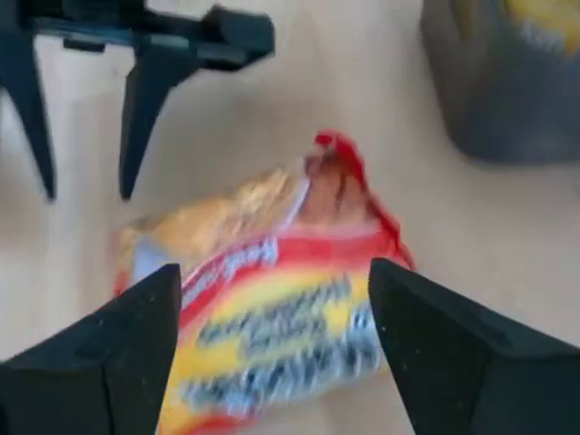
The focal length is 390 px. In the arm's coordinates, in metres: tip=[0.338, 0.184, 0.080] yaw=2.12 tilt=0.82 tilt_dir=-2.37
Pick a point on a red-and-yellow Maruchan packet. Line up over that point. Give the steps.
Red-and-yellow Maruchan packet: pixel (274, 243)
Where the gripper would land: (289, 319)
Error right in the picture: about -0.004 m
Error up in the picture: about 0.032 m
Picture right, in the arm's axes = (cos(yaw), sin(yaw)) = (cos(2.12), sin(2.12)) = (-0.522, 0.853)
Picture up, in the arm's axes = (-sin(yaw), cos(yaw)) = (-0.853, -0.522)
Move = error right * picture right + error up * picture up = -0.004 * (-0.522, 0.853) + 0.032 * (-0.853, -0.522) = (-0.025, -0.020) m
New position = tip + move = (0.338, 0.184) + (-0.025, -0.020) = (0.313, 0.164) m
Length of the move = sqrt((-0.025)^2 + (-0.020)^2) = 0.032 m
Lined up already (within 0.02 m)? 0.032 >= 0.02, so no
